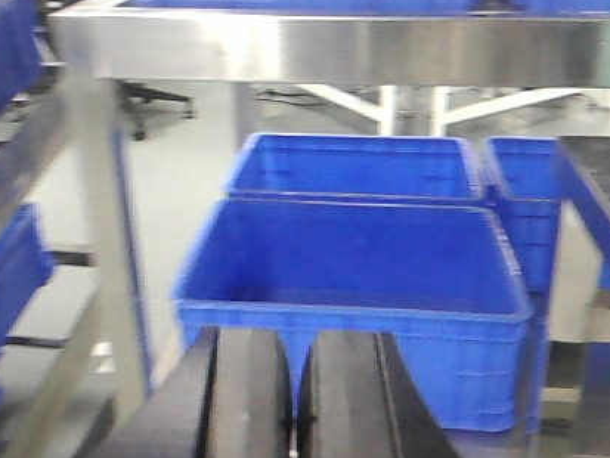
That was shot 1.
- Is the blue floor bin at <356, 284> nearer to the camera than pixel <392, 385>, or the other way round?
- Of pixel <392, 385> and the blue floor bin at <356, 284>, the one in front from the camera's view is pixel <392, 385>.
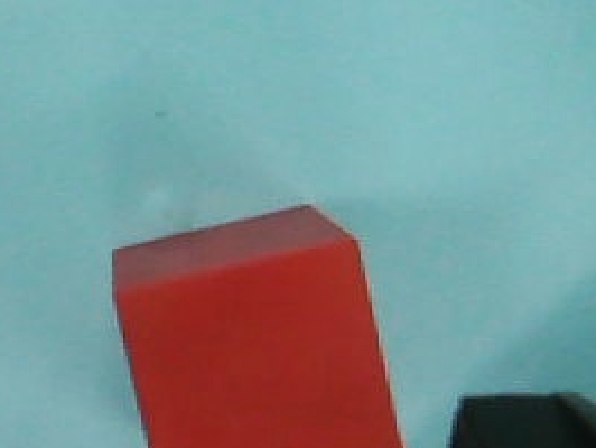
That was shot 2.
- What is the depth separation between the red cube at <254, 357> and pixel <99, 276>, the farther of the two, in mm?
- Pixel <99, 276> is farther from the camera than the red cube at <254, 357> by 28 millimetres.
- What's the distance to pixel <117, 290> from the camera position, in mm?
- In this image, the depth of pixel <117, 290> is roughly 157 millimetres.
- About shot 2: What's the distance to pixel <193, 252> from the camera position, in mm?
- The distance from the camera to pixel <193, 252> is 172 millimetres.
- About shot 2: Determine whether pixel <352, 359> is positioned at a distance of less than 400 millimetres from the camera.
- Yes.
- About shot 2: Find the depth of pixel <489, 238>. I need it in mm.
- The photo places pixel <489, 238> at a depth of 203 millimetres.
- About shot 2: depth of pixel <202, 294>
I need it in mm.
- Seen from the camera, pixel <202, 294> lies at a depth of 158 millimetres.
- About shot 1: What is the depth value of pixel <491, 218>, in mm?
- Along the camera's viewing axis, pixel <491, 218> is 1063 millimetres out.
